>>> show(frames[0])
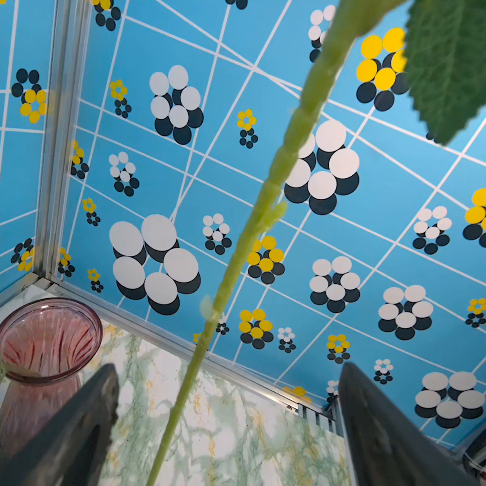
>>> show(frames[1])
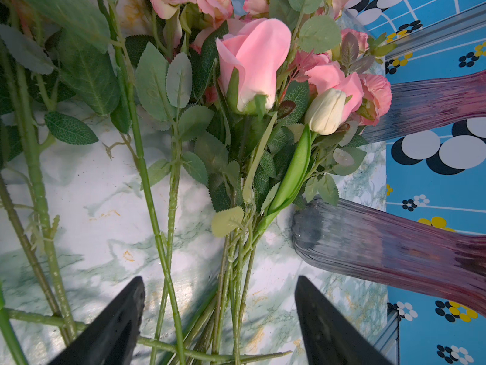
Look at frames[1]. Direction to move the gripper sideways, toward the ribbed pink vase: right.
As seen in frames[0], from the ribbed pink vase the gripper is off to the right.
